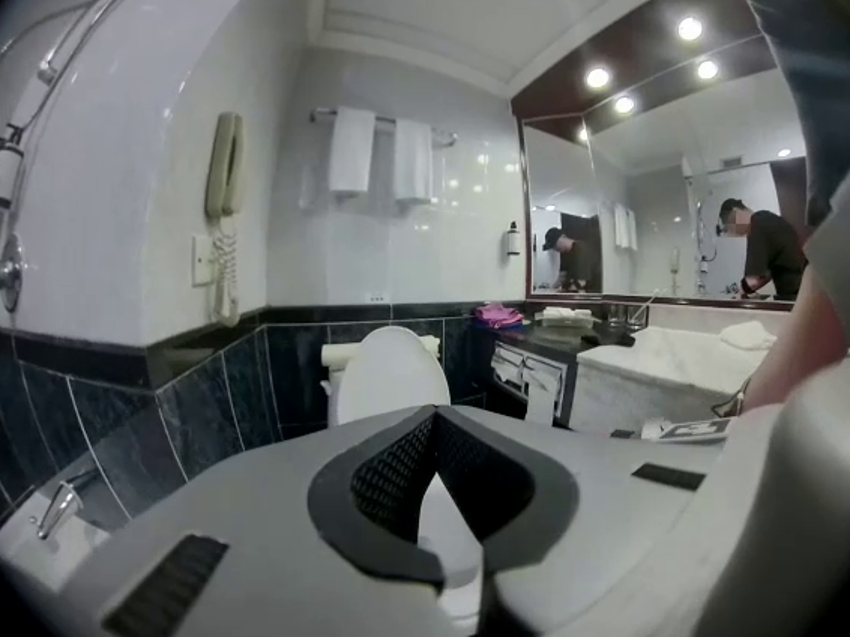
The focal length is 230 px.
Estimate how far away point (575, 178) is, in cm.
110.0
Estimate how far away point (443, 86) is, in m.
0.922
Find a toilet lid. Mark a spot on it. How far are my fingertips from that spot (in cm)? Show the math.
Where the fingertips would meet: at (450, 397), depth: about 11.0 cm
Toilet lid: at (392, 373), depth: about 67.0 cm
Forward = object depth - fingertip depth = 67.0 - 11.0 = 56.0 cm
Right of the fingertips: about -13.8 cm
Down from the fingertips: about 19.5 cm
Straight-line distance = sqrt(forward^2 + right^2 + down^2) = sqrt(56.0^2 + (-13.8)^2 + 19.5^2) = 60.9 cm
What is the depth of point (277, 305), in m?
0.706
